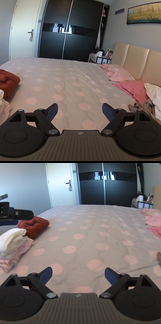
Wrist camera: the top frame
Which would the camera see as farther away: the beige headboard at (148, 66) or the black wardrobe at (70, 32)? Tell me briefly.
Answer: the black wardrobe
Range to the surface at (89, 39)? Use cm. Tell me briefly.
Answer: Approximately 249 centimeters.
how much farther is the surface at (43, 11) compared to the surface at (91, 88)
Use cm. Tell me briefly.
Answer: That's about 105 centimeters.
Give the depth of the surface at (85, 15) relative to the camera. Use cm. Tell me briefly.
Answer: 215 centimeters from the camera.
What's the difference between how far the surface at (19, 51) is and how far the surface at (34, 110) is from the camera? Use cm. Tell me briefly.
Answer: Approximately 175 centimeters.
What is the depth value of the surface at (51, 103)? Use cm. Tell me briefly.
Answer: Close to 54 centimeters.
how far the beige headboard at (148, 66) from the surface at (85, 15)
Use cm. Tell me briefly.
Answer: The distance is about 218 centimeters.
